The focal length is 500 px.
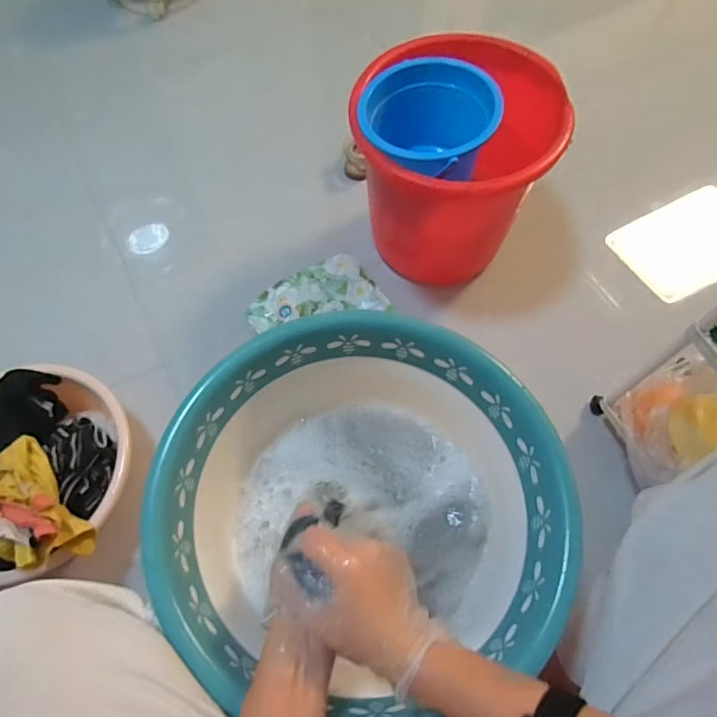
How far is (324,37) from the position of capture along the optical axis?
200.4 cm

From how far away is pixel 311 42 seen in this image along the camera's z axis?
1.983 meters

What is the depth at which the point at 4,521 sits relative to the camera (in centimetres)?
60.6

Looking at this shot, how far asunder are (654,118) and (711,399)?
1.141 meters

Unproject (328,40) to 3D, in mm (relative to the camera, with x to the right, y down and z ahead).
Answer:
(-123, -1253, 2020)

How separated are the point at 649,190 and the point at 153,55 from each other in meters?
1.668

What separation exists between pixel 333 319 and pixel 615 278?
131.7cm

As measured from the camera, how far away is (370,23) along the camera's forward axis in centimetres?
228.4

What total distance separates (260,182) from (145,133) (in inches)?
19.94

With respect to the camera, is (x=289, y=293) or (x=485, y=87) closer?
(x=485, y=87)

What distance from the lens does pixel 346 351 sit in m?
0.537

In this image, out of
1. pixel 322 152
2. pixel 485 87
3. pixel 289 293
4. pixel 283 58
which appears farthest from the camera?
pixel 322 152

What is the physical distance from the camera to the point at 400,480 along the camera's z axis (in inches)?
22.36

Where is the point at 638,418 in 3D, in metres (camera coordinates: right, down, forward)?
(0.425, 0.092, 0.778)

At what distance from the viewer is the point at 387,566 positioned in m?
0.371

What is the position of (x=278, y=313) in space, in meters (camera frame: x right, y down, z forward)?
(-0.148, -0.083, 0.930)

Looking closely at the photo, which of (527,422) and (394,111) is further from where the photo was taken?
(394,111)

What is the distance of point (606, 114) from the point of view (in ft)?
5.539

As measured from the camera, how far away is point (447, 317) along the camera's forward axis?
103.6 cm

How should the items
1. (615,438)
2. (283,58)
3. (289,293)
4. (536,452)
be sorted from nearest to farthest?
(536,452) → (615,438) → (289,293) → (283,58)

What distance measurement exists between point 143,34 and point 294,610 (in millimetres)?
1939

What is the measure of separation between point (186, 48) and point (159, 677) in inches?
79.94

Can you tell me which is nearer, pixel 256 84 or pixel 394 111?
pixel 394 111
